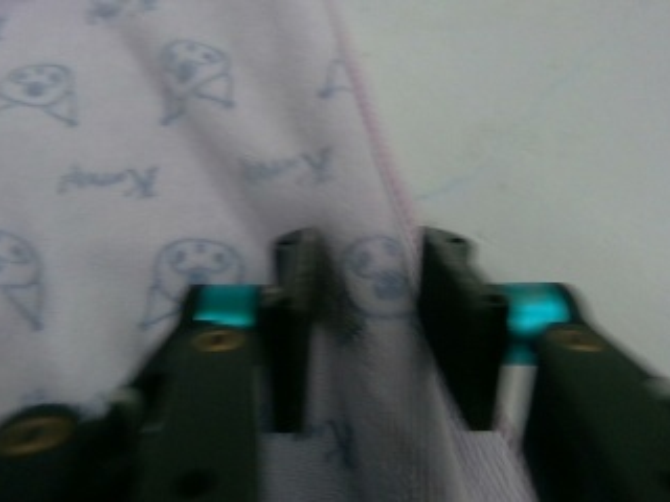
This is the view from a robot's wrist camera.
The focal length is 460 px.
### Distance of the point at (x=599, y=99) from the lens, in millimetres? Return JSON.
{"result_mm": 135}

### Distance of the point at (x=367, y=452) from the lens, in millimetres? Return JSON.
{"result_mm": 83}

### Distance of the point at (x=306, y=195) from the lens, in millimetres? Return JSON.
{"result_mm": 98}

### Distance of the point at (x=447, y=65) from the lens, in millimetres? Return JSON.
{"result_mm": 138}

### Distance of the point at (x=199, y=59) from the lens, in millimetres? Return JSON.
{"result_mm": 117}

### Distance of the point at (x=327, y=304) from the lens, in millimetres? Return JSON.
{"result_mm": 92}

